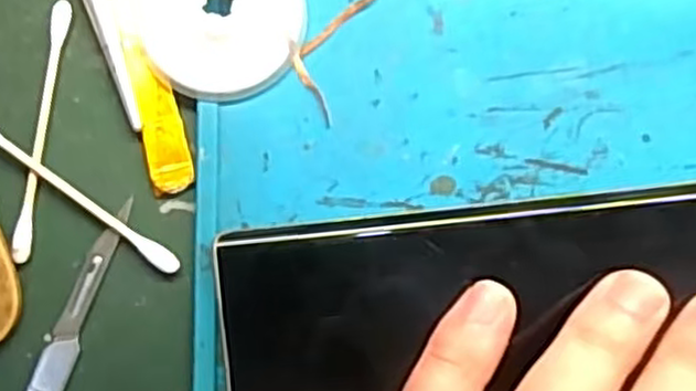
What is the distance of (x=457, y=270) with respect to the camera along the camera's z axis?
0.667 ft

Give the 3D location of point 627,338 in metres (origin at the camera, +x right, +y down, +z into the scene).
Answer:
(0.060, 0.031, 0.193)

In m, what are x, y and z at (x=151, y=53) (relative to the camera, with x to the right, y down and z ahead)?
(-0.052, -0.037, 0.203)

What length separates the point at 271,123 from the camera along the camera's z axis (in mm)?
210

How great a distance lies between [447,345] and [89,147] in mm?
102

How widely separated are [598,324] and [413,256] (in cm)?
4.3

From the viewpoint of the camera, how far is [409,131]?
21.5 centimetres

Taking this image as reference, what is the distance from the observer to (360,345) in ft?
0.655

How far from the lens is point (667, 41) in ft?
0.748

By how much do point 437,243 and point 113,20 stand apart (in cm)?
10.2

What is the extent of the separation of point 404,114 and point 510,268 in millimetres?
47

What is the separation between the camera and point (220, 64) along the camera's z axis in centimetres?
20.5

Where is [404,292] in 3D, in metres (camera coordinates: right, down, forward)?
(0.013, 0.024, 0.202)

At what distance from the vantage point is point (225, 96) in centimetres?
20.8

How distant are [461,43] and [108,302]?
0.378ft

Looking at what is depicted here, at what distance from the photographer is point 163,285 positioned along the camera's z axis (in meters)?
0.203

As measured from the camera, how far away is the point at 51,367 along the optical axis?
0.644 ft
